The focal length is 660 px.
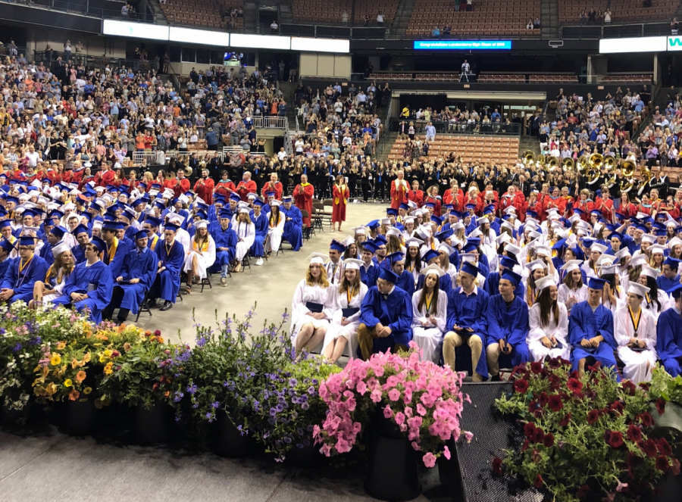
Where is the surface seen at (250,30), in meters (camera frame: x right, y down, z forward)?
(-5.42, -13.19, 39.31)

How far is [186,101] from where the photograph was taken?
3319 cm

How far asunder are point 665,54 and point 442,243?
99.6 ft

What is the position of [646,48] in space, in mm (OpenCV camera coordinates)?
(15364, -10204, 33031)

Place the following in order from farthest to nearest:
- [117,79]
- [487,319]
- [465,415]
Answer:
[117,79] > [487,319] > [465,415]

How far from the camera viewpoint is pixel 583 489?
173 inches

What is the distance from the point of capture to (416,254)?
9.47 metres

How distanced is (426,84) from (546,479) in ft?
110

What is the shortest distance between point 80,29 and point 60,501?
1279 inches

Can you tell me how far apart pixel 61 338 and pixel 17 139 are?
644 inches

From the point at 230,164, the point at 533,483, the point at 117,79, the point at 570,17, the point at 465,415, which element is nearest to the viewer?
the point at 533,483

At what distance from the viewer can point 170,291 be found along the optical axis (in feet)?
34.2

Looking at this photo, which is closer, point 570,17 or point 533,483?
point 533,483

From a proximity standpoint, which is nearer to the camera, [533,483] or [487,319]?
[533,483]

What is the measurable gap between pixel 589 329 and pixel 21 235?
25.1 ft

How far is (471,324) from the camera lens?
7.62 meters

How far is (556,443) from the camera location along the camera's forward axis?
4582 mm

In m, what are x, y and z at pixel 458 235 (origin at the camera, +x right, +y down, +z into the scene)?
(2.09, -0.28, 11.68)

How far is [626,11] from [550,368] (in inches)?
1438

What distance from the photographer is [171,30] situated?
35.9 m

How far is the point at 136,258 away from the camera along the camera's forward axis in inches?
387

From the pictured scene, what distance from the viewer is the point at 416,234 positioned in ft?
36.7

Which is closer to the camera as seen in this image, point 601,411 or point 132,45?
point 601,411
